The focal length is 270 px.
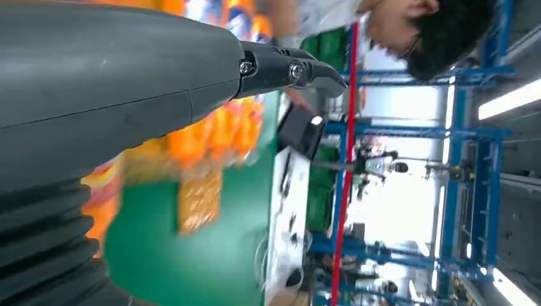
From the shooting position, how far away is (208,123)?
410 millimetres

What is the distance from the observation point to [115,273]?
34.0cm

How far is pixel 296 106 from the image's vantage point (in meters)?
1.002

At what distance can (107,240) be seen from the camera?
0.328m
